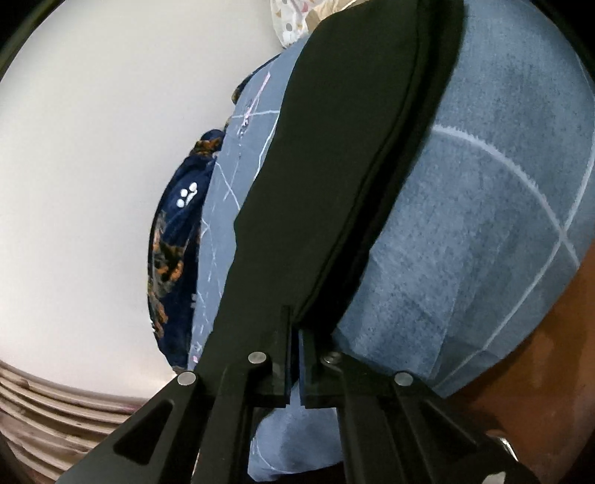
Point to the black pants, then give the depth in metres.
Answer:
(335,156), 0.104 metres

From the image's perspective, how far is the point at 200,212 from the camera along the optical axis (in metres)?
0.52

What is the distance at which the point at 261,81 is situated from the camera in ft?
0.94

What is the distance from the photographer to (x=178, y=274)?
0.53 metres

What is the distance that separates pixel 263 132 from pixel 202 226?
1.142ft

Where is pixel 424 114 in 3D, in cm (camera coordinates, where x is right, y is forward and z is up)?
(4.6, 6.2, 5.0)

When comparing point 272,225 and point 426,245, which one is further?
point 272,225

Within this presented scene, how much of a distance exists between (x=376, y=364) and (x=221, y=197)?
366 millimetres

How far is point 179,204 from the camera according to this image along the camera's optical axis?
1.712 ft

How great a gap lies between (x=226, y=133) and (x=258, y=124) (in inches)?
11.94

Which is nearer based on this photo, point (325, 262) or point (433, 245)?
point (433, 245)

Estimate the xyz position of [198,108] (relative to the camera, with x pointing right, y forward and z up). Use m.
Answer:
(-0.285, 0.511, 0.408)

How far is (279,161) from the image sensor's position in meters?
0.15

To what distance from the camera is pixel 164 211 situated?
0.55 meters

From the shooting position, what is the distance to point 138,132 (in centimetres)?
46.9

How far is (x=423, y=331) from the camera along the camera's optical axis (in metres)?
0.07

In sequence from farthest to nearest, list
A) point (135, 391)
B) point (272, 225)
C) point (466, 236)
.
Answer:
point (135, 391) → point (272, 225) → point (466, 236)

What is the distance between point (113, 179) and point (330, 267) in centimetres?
73.1
